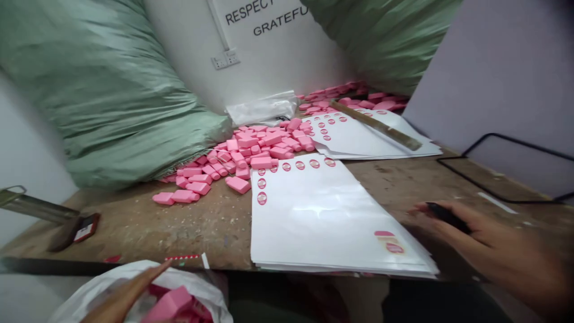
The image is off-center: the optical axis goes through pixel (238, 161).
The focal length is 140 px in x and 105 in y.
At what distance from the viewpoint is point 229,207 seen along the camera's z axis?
1.284 ft

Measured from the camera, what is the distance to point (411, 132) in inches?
16.69

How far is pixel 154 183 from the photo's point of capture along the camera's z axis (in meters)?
0.63

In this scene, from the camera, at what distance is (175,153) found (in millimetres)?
516

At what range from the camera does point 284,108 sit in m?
0.71

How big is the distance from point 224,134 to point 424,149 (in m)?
0.61

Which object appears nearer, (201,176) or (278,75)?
(201,176)

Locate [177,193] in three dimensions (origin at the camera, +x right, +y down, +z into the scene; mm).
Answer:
(-203, 142, 464)

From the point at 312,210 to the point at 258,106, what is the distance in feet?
2.34

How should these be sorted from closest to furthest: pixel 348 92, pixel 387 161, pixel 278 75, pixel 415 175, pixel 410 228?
pixel 410 228 < pixel 415 175 < pixel 387 161 < pixel 348 92 < pixel 278 75

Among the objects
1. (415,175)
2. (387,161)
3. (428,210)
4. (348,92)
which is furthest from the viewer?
(348,92)

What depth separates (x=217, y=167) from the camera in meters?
0.52

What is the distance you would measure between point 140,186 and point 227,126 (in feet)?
1.74

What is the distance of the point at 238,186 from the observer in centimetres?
40.4

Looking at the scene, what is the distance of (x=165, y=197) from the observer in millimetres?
471

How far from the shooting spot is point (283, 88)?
966 millimetres

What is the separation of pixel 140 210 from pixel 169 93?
65.9cm

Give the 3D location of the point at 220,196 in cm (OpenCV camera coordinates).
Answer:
(-5.8, 14.6, 43.8)

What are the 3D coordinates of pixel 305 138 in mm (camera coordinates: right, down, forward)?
(244, -113, 515)

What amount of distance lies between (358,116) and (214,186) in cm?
63.7

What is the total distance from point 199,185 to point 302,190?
31.3cm

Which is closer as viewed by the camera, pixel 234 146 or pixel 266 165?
pixel 266 165

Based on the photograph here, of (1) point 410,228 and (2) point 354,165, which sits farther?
(2) point 354,165
